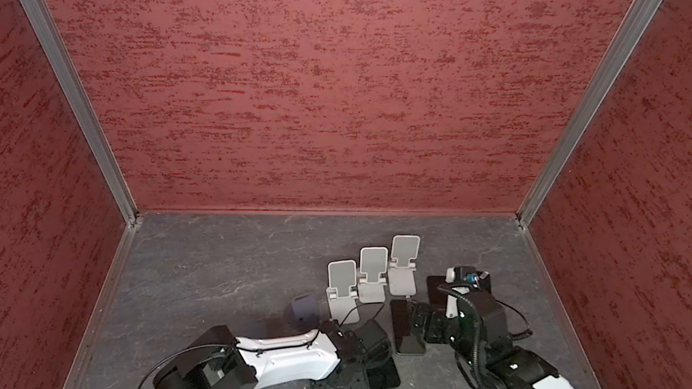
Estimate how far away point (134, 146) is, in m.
1.088
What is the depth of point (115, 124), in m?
1.039
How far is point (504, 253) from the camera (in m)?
1.156
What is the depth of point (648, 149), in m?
0.826
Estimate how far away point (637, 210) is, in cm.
84.9
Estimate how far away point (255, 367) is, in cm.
50.7
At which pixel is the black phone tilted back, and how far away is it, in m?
(391, 377), 0.904 m
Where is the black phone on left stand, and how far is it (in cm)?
(398, 329), 98.0 cm
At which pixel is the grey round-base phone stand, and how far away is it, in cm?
(304, 308), 95.5 cm
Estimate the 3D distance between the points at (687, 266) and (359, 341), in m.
0.605
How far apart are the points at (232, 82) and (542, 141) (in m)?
0.802
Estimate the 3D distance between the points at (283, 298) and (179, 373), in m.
0.549
